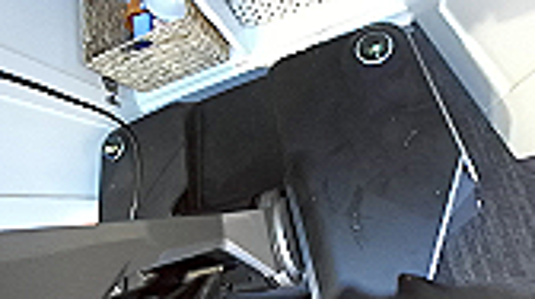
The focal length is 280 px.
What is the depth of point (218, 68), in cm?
77.7
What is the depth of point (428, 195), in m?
0.361
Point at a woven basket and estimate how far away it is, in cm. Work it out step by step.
Pixel: (189, 49)
Opposite edges: (84, 46), (227, 46)
Apparent size = 227 − 84 = 143 px
True size ≈ 36.6 cm
Depth = focal length × true size / apparent size = 280 × 36.6 / 143 = 71.7 cm
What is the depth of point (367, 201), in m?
0.386
